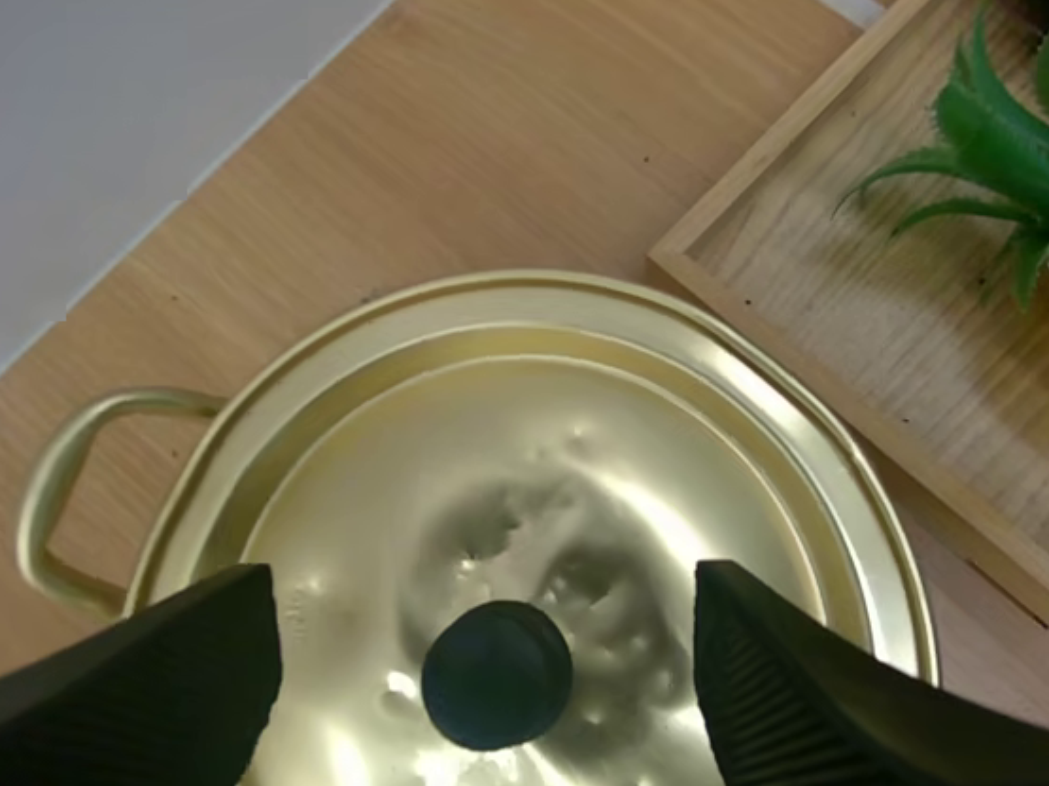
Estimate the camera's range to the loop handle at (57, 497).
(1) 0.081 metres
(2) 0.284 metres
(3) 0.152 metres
3
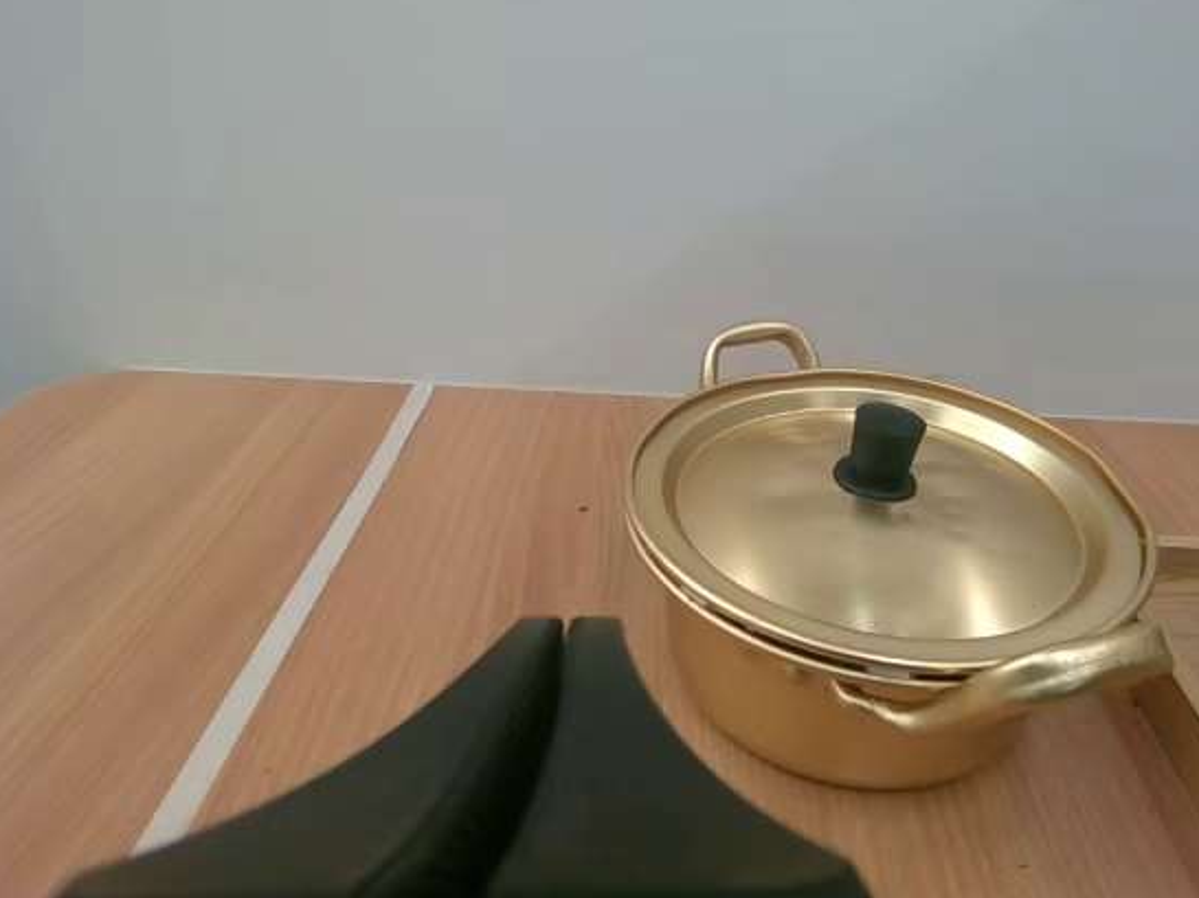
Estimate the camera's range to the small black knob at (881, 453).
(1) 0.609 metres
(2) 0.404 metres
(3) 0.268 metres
3
